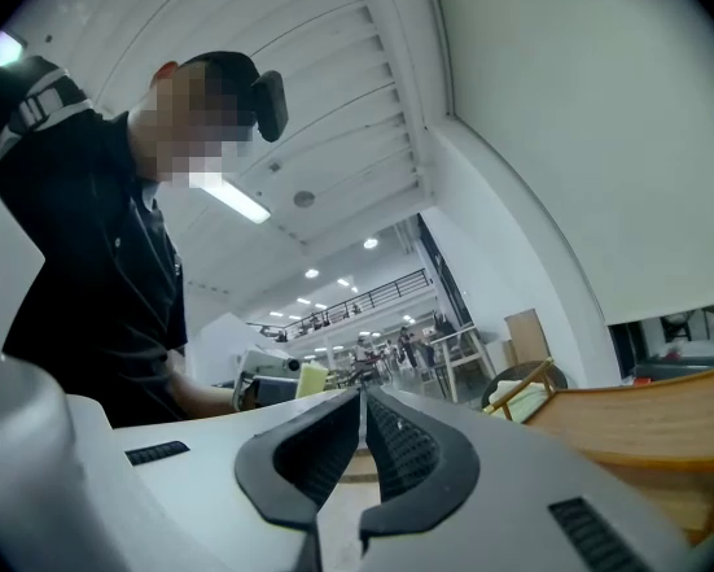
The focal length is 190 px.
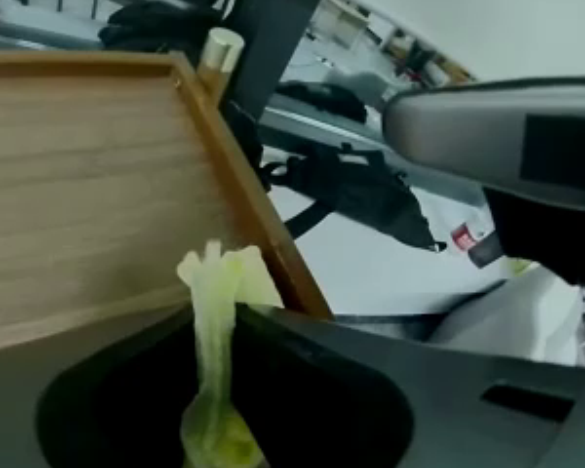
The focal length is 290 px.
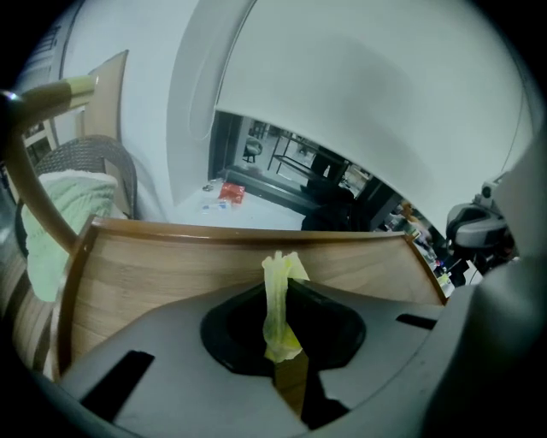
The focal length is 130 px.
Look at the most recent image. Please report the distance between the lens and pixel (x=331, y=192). ~0.76 m
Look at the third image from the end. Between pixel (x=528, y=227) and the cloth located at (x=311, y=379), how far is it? ~1.26 m
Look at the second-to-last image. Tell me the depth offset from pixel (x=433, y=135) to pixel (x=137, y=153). ~0.03 m
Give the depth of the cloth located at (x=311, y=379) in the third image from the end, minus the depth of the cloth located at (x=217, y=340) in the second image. 0.06 m
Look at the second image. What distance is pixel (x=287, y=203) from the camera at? ~0.60 m
